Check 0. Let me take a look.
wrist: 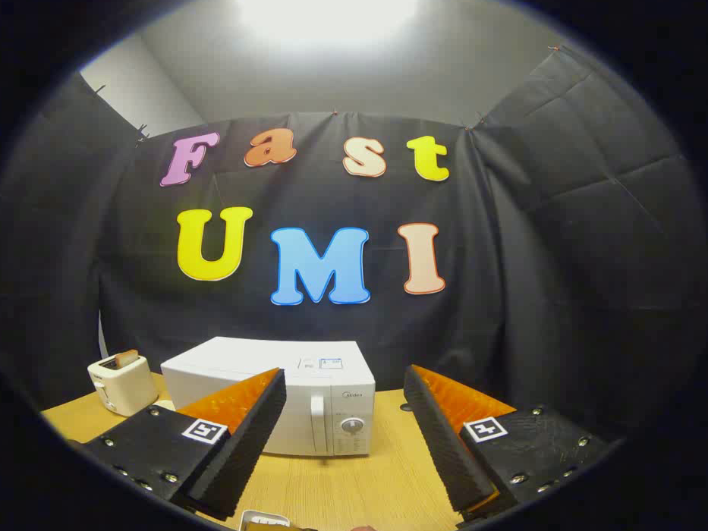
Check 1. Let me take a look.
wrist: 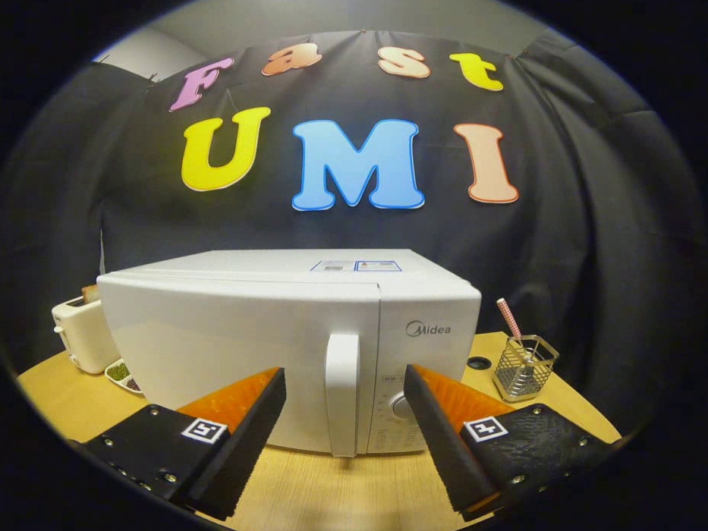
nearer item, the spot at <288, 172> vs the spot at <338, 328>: the spot at <338, 328>
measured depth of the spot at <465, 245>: 0.603 meters
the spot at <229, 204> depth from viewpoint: 0.637 meters
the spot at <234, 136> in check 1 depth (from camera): 0.613 meters
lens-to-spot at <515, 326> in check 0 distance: 0.667 meters
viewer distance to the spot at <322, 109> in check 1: 0.591 meters
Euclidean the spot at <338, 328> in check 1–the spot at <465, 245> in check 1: 0.549 meters
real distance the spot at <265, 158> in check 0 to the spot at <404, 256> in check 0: 0.736 meters
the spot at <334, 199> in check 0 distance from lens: 0.903 meters
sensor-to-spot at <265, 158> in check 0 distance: 0.915 meters
